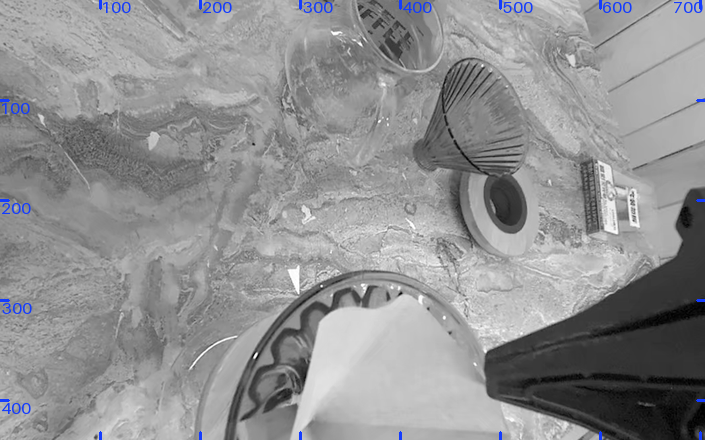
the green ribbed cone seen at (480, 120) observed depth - 41 cm
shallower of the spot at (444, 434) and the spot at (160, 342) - the spot at (444, 434)
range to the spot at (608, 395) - 16 cm
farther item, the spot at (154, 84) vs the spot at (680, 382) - the spot at (154, 84)
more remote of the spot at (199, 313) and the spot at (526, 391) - the spot at (199, 313)
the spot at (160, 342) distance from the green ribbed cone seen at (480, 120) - 31 cm
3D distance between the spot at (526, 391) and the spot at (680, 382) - 4 cm
